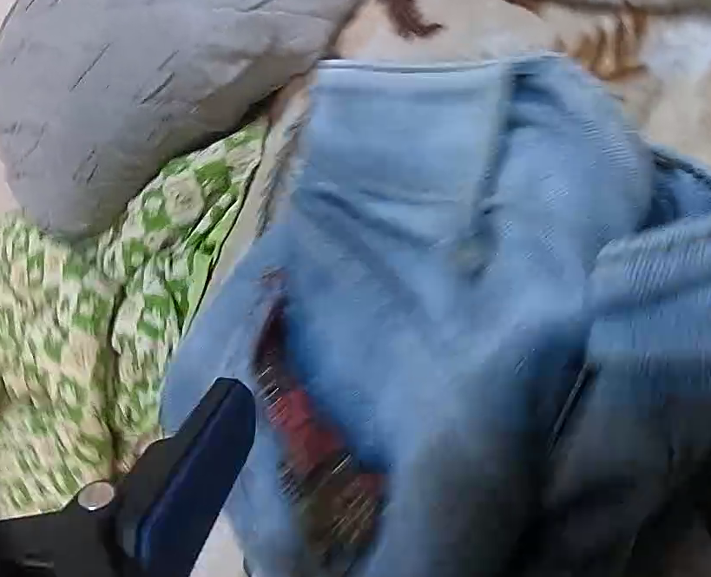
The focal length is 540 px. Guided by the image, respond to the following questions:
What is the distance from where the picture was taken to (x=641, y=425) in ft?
0.274

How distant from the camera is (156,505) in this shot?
79 millimetres

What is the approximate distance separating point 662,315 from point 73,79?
60.5 cm

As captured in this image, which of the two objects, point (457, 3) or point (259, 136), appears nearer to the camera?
point (457, 3)

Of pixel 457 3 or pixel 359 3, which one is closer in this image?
pixel 457 3

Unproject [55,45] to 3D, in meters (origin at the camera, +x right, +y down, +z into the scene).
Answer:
(-0.366, -0.265, 0.505)

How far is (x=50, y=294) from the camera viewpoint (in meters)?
0.548

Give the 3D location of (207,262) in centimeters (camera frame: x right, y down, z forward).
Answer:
(-14.9, -2.4, 52.3)

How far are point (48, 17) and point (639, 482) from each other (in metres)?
0.697

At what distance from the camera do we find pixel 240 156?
1.700 feet

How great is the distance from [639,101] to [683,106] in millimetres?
22

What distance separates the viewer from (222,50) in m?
0.438

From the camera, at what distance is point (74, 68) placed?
19.55 inches

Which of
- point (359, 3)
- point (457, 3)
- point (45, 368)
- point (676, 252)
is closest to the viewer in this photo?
point (676, 252)

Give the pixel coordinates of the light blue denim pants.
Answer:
(457, 301)

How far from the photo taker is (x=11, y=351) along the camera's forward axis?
608mm

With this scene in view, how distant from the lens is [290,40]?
0.434 metres

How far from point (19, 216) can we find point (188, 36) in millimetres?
371
